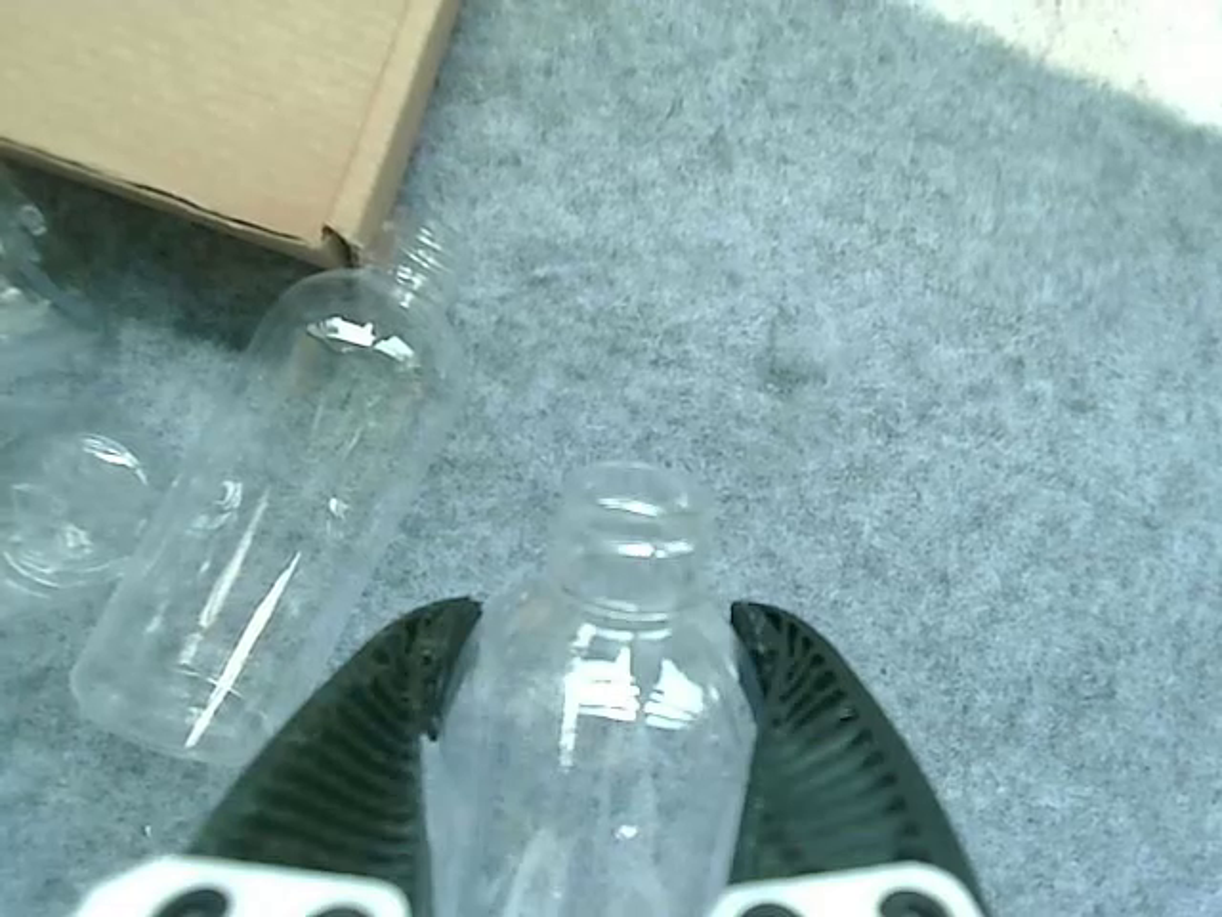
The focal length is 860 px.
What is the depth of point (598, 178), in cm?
20.3
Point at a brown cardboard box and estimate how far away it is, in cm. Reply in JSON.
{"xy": [260, 119], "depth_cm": 18.7}
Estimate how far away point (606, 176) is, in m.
0.203
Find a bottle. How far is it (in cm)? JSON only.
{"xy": [270, 533], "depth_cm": 19.0}
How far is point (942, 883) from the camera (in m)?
0.074
